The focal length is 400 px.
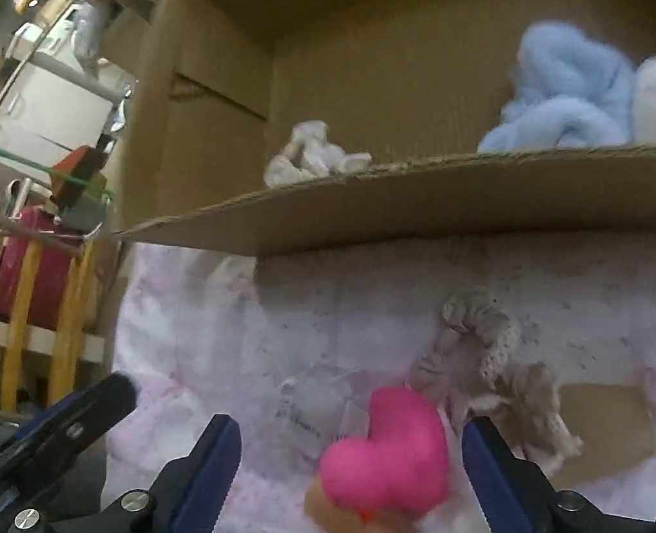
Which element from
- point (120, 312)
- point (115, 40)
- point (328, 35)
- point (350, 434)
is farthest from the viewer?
point (115, 40)

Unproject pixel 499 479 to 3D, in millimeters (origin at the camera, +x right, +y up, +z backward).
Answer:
(40, -48, -76)

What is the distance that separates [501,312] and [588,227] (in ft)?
0.160

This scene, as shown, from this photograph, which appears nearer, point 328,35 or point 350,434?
point 350,434

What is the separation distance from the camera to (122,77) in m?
2.362

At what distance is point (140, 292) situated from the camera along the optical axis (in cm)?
29.7

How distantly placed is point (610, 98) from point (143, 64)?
0.219 m

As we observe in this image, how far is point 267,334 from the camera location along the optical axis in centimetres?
20.4

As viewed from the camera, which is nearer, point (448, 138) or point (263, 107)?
point (448, 138)

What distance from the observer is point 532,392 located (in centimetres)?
11.0

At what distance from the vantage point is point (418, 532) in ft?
0.378

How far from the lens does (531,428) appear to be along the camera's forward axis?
107 millimetres

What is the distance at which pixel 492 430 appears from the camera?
0.093m

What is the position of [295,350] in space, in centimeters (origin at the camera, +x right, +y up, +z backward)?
(-1.6, -4.1, -19.2)

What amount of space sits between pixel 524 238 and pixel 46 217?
2.147m

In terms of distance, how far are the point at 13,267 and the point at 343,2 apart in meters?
1.940

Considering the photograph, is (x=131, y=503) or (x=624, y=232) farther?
(x=624, y=232)

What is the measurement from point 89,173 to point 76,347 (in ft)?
2.426

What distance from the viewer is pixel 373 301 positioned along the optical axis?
0.179 metres

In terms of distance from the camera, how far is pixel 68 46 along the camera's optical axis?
1.991 m

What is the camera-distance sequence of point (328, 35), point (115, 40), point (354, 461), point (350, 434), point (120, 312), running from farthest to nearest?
point (115, 40), point (120, 312), point (328, 35), point (350, 434), point (354, 461)

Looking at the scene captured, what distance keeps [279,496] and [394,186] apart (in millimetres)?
154

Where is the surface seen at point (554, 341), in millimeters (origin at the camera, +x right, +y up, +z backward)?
(83, -25, -127)
